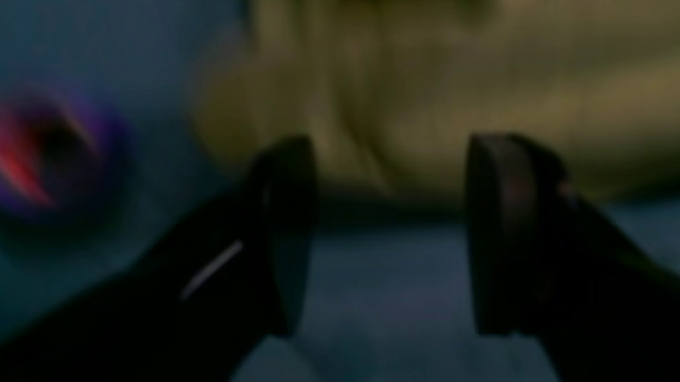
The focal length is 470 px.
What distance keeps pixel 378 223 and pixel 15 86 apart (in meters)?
0.156

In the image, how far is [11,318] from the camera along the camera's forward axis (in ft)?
0.653

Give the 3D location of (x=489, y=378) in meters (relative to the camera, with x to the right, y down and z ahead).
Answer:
(0.061, 0.077, 0.181)

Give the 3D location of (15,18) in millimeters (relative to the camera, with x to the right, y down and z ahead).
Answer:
(-131, -70, 212)

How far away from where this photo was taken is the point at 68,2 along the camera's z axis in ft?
0.693

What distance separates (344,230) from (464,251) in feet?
0.164

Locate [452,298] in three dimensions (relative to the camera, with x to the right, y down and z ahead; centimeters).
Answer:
(4.6, 4.4, 18.6)

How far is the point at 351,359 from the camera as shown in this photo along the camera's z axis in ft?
0.613

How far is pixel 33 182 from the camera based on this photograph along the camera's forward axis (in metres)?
0.191

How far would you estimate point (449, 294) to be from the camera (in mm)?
186

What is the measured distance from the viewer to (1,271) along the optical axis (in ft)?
0.661

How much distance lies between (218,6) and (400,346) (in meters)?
0.159

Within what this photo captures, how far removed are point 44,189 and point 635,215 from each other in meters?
0.236

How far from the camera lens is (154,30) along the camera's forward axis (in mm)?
207

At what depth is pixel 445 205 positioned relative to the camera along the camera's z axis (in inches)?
7.46

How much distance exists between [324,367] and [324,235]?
5.3cm

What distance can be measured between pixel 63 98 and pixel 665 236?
0.253m

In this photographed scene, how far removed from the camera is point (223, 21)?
0.204 m
